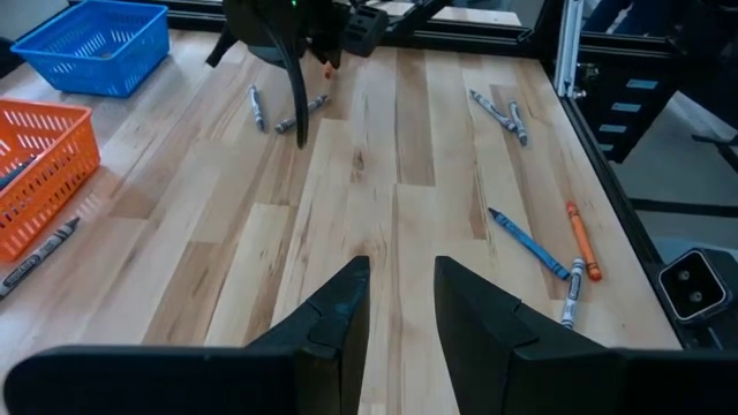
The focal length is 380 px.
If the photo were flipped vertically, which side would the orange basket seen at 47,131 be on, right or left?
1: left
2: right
1
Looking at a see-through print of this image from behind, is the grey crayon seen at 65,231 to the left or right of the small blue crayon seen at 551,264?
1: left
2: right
2
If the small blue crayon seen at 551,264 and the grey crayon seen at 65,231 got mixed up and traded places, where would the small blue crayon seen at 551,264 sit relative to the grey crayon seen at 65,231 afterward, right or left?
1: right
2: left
2
